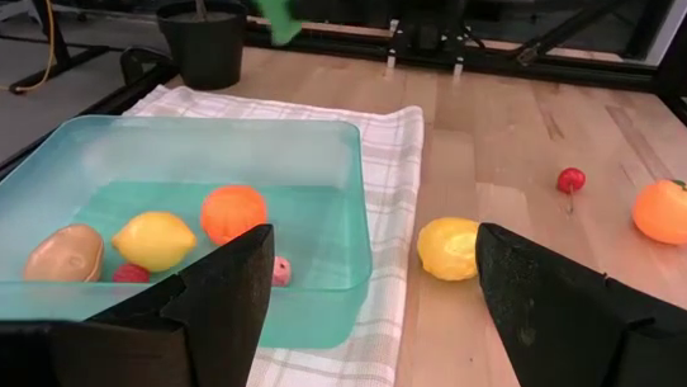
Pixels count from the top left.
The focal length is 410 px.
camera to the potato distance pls approximately 26.3 centimetres
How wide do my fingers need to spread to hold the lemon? approximately 4.3 centimetres
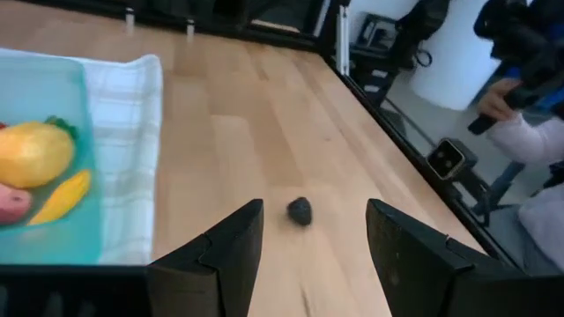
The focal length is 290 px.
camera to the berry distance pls approximately 26.8 centimetres
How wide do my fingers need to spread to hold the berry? approximately 2.4 centimetres
